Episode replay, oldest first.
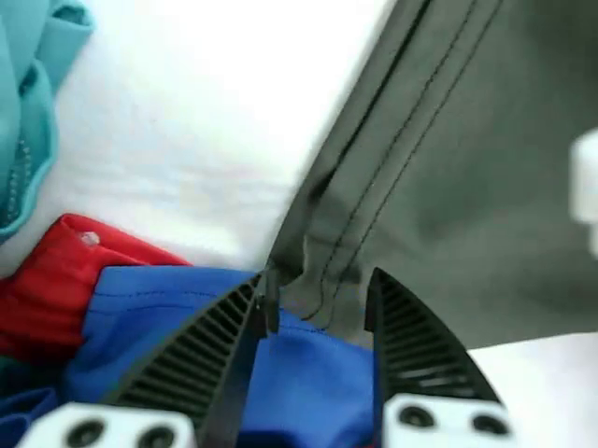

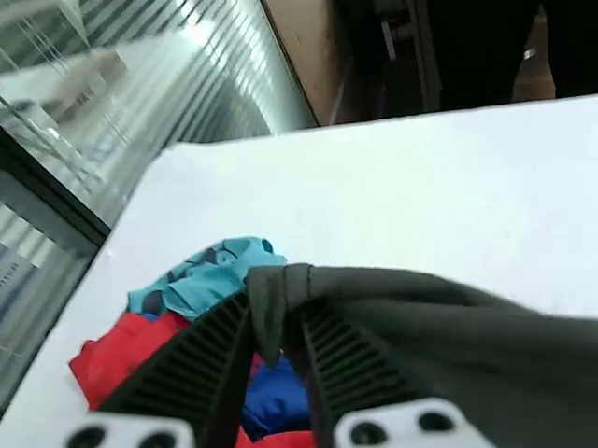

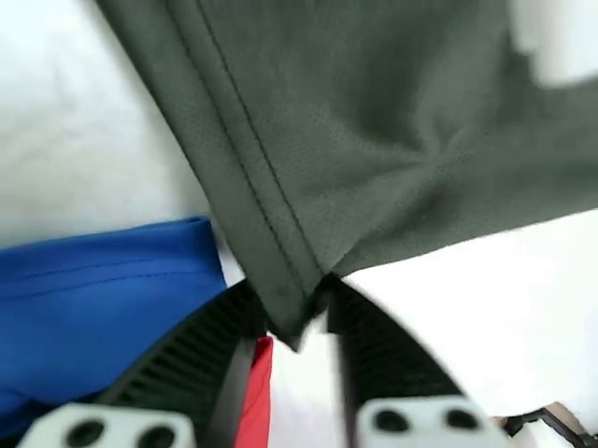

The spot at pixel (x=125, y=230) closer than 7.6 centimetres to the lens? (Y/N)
N
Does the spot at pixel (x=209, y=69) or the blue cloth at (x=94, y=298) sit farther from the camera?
the blue cloth at (x=94, y=298)
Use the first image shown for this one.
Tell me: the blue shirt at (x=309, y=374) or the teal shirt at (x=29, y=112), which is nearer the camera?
the teal shirt
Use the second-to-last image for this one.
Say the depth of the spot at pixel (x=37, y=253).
57.5 centimetres
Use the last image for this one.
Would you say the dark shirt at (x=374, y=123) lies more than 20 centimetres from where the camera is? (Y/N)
N
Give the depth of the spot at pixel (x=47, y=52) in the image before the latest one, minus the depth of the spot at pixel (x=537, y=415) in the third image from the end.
44.6 centimetres
